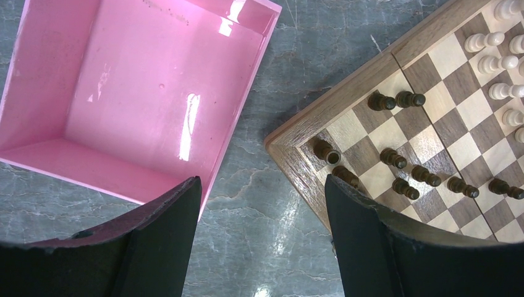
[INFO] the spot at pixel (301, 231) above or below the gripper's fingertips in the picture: below
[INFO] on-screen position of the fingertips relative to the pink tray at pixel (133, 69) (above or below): below
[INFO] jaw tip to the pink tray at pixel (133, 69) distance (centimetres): 17.5
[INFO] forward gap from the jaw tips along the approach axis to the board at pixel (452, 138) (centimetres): 9.5
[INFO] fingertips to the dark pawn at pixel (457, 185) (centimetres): 22.6
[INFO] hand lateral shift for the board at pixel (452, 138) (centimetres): 18.8 right
